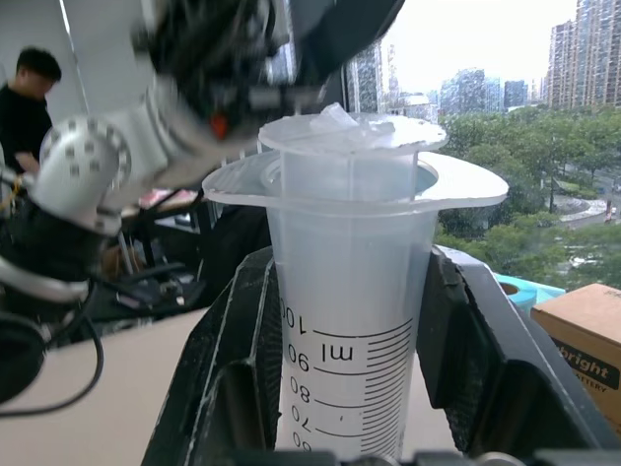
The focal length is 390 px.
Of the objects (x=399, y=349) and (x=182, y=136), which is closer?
(x=399, y=349)

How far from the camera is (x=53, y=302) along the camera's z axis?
242mm

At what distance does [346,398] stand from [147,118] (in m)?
0.203

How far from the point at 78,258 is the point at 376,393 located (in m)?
0.232

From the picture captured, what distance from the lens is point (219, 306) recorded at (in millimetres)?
71

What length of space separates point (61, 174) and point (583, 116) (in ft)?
3.376

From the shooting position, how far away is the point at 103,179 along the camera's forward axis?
237 millimetres

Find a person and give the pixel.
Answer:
[31,107]

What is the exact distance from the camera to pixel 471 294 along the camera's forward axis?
2.73 inches

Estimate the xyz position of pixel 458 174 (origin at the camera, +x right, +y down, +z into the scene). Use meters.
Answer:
(0.030, -0.012, 0.078)

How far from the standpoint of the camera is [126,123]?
0.234 metres

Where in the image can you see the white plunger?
(350,136)

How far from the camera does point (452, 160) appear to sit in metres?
0.084

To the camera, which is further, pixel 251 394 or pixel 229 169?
pixel 229 169

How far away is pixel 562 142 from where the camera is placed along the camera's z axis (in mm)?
910

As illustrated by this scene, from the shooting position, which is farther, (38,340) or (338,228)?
(38,340)

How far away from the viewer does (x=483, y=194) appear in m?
0.070

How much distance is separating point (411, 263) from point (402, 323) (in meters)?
0.014

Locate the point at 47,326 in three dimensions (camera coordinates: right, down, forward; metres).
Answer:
(-0.172, 0.061, 0.250)
